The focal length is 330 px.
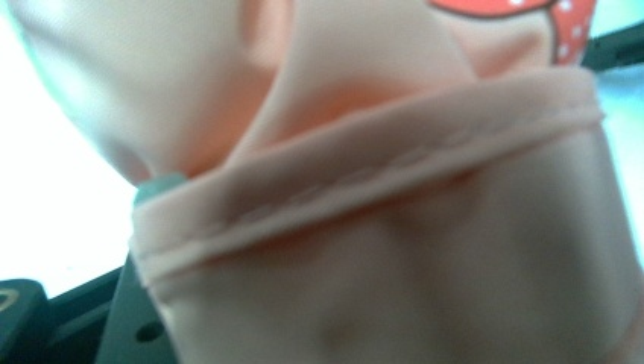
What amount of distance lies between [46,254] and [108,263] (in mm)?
38

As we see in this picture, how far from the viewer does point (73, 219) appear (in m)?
0.192

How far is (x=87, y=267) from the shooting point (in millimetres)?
184

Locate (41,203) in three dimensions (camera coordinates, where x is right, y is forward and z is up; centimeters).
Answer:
(-16.7, 19.5, -1.3)

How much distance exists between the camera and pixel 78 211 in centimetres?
19.3

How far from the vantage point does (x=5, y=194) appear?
0.197 meters

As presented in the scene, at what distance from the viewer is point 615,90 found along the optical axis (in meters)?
0.195

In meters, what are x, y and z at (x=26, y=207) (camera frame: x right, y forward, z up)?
(-0.176, 0.195, -0.015)

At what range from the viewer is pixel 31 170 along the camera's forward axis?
0.656ft

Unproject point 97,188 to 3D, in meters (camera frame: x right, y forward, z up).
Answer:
(-0.134, 0.196, -0.004)

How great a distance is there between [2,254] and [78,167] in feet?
0.205

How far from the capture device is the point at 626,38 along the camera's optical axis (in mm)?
164

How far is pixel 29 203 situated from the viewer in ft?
0.640

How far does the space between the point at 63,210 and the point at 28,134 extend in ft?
0.189

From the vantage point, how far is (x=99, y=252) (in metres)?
0.187
